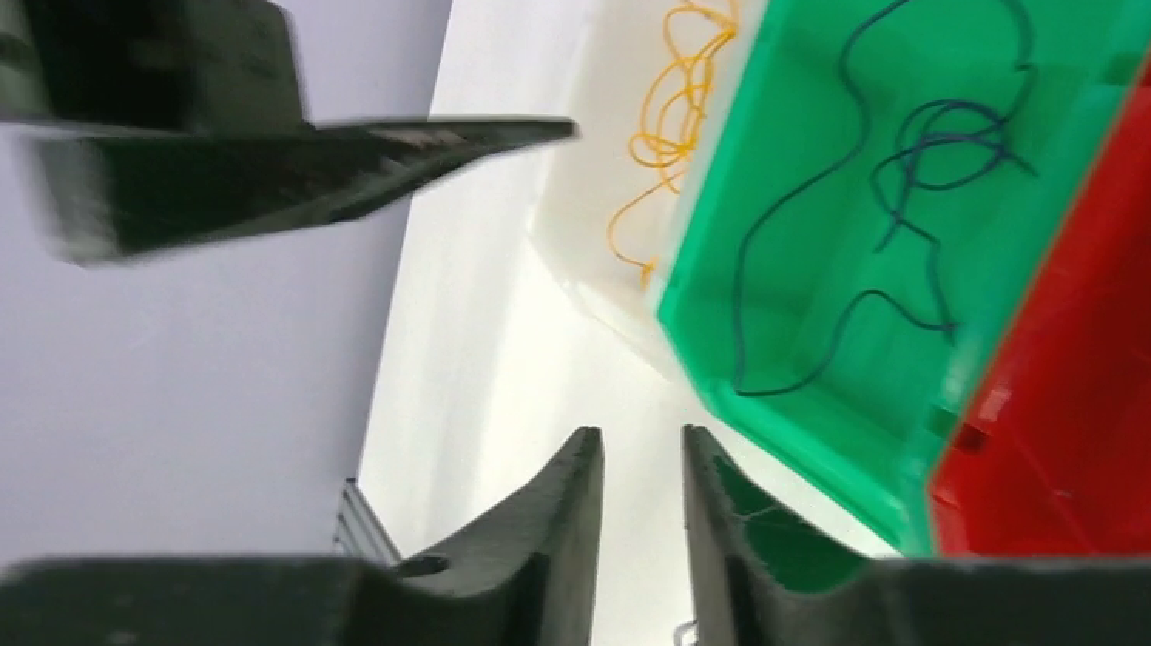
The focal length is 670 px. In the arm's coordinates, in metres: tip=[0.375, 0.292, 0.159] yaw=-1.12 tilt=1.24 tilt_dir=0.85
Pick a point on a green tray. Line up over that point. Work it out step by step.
Green tray: at (855, 429)
Where the gripper would land: (939, 450)
Gap right in the picture ≈ -0.026 m
Gap up in the picture ≈ 0.008 m
Picture right, in the arm's axes = (cos(yaw), sin(yaw)) = (cos(-1.12), sin(-1.12)) = (0.436, -0.900)
Picture up, in the arm's axes = (-sin(yaw), cos(yaw)) = (0.900, 0.436)
Move = gap right · picture right + gap up · picture up = -0.026 · (0.436, -0.900) + 0.008 · (0.900, 0.436) = (-0.004, 0.027) m
New position = tip + move = (0.375, 0.292) + (-0.004, 0.027) = (0.371, 0.319) m
Length of the move = √((-0.004)² + 0.027²) = 0.027 m
Lined up before moving (within 0.02 m)? 0.027 ≥ 0.02, so no
